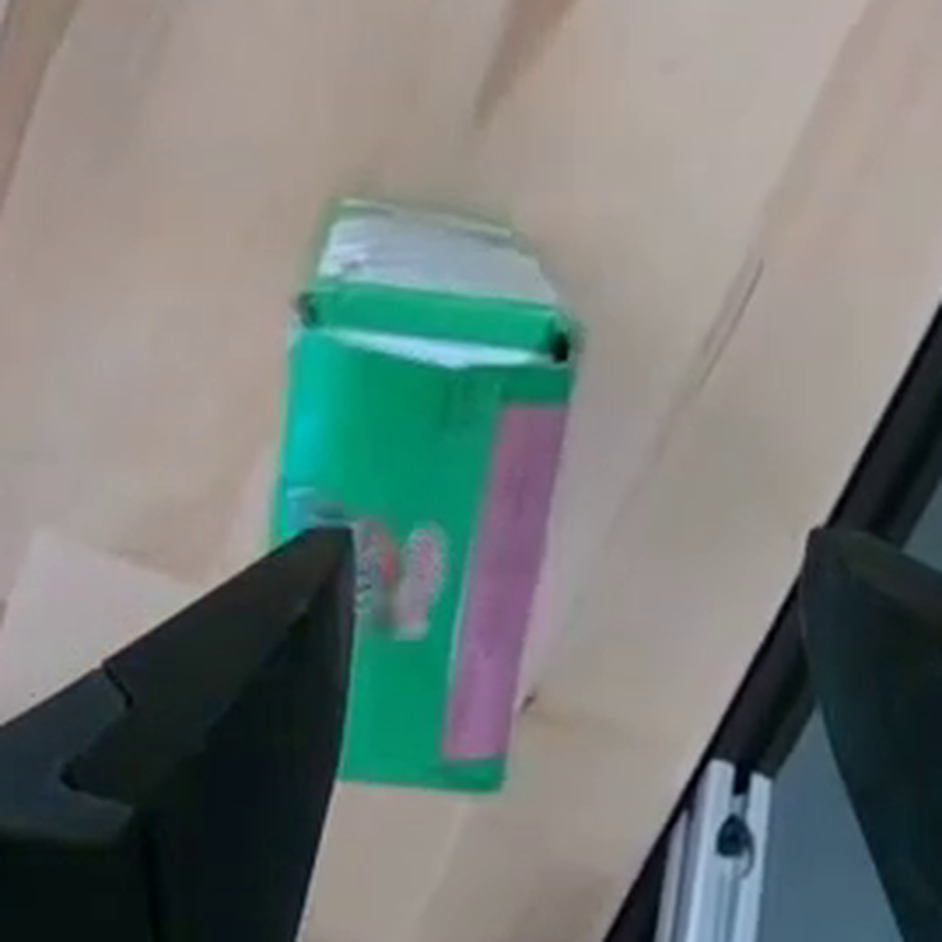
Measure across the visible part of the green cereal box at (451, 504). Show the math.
Actual span ≈ 3.8 cm
Edge pixels: (278, 479), (548, 518)
Apparent span = √((548 − 278)² + (518 − 479)²) = 273 px
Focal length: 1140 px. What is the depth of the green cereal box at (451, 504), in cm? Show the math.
Depth = focal length × actual span ÷ apparent span = 1140 × 3.8 ÷ 273 = 15.9 cm
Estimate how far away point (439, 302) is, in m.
0.154
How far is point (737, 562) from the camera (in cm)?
29.8
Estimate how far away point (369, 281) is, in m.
0.155
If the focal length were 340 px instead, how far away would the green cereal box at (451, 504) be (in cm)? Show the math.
Depth = focal length × actual span ÷ apparent span = 340 × 3.8 ÷ 273 = 4.7 cm
